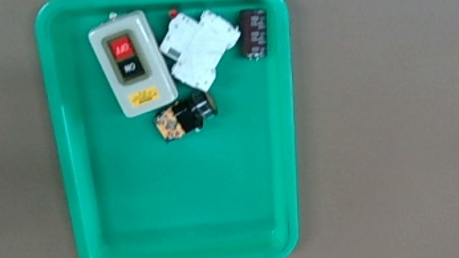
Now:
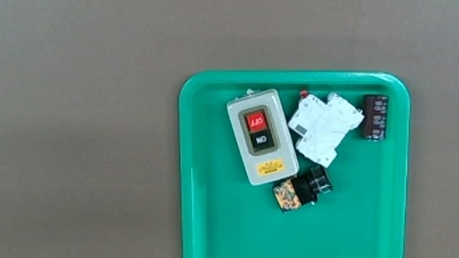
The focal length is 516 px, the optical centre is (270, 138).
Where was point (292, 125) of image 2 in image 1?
[164, 49]
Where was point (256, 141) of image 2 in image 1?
[125, 70]
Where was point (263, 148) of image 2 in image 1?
[133, 76]
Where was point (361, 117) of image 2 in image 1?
[237, 35]
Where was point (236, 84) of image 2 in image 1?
[98, 8]
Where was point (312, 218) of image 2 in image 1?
[199, 146]
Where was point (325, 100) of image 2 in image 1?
[198, 19]
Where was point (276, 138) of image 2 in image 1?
[146, 65]
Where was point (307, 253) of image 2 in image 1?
[200, 181]
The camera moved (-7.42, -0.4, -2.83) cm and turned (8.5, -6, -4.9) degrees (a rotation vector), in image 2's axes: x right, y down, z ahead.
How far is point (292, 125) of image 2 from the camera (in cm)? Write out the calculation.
Same point in image 1: (164, 49)
Lens distortion: small
With the camera's turn undone = (164, 49) rotated by (-8.5, 6, 4.9) degrees = (225, 121)
Parallax in x = 225 − 292 = -67 px
Pixels from centre = 225 − 270 = -45 px
Depth = (focal length × move right − pixels from centre × move ahead) ÷ parallax = (516 × (-7.42) − (-45) × (-2.83)) ÷ (-67) = (-3828.72 − 127.35) ÷ (-67) = -3956.07 ÷ (-67) = 59.0 cm
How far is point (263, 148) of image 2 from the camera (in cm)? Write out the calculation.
Same point in image 1: (133, 76)
Lens distortion: small
With the camera's turn undone = (133, 76) rotated by (-8.5, 6, 4.9) degrees = (193, 144)
Parallax in x = 193 − 263 = -70 px
Pixels from centre = 193 − 270 = -77 px
Depth = (focal length × move right − pixels from centre × move ahead) ÷ parallax = (516 × (-7.42) − (-77) × (-2.83)) ÷ (-70) = (-3828.72 − 217.91) ÷ (-70) = -4046.63 ÷ (-70) = 57.8 cm
